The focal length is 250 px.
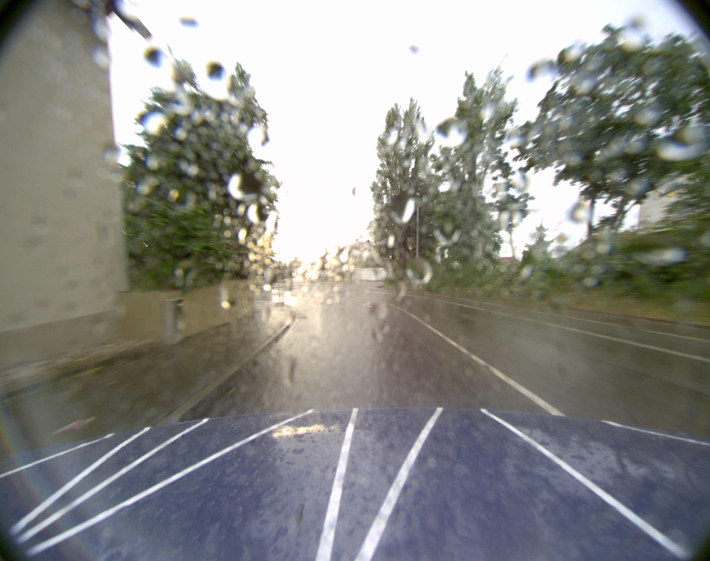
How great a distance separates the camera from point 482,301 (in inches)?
559

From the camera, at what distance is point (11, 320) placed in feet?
13.2

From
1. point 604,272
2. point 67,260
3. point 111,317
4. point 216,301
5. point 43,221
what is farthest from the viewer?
point 604,272

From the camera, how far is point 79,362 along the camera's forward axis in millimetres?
4703

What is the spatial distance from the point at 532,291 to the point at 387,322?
328 inches

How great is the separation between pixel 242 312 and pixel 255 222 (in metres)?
3.84

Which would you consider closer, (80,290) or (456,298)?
(80,290)

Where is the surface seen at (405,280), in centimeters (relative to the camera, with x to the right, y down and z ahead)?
(566, -29, 2865)

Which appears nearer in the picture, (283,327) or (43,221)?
(43,221)

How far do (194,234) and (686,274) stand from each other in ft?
47.3

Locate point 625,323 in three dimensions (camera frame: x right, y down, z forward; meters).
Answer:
(7.88, 1.17, 7.29)

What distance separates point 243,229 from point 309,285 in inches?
1272

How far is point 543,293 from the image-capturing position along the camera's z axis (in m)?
11.6

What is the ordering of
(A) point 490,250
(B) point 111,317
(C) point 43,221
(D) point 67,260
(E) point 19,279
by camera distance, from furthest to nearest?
(A) point 490,250, (B) point 111,317, (D) point 67,260, (C) point 43,221, (E) point 19,279

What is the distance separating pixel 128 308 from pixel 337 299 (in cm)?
1545

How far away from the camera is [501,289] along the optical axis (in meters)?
14.9

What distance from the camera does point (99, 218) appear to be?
5.45 m

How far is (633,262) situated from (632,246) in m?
1.04

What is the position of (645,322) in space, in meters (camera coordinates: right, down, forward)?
(8.35, 1.14, 7.20)

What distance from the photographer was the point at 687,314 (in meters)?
6.89

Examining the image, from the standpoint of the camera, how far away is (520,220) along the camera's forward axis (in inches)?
687

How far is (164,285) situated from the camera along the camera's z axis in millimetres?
6961

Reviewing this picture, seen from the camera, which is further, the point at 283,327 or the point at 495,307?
the point at 495,307
